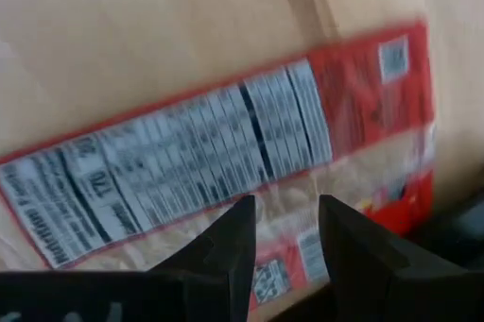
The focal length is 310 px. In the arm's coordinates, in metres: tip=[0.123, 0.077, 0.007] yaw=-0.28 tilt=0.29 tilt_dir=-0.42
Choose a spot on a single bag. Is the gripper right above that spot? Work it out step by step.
Single bag: at (226, 161)
Where the gripper would land: (273, 178)
Gap right in the image ≈ -0.020 m
Gap up in the image ≈ 0.010 m
Image right, in the arm's axes = (cos(yaw), sin(yaw)) = (cos(-0.28), sin(-0.28)) = (0.961, -0.276)
Image up, in the arm's axes = (-sin(yaw), cos(yaw)) = (0.276, 0.961)
Move = gap right * image right + gap up * image up = -0.020 * (0.961, -0.276) + 0.010 * (0.276, 0.961) = (-0.016, 0.015) m
Goal = tip + move = (0.123, 0.077) + (-0.016, 0.015) = (0.107, 0.092) m
Distance to move = sqrt((-0.016)^2 + 0.015^2) = 0.022 m
Lined up (within 0.02 m)? 0.022 >= 0.02, so no
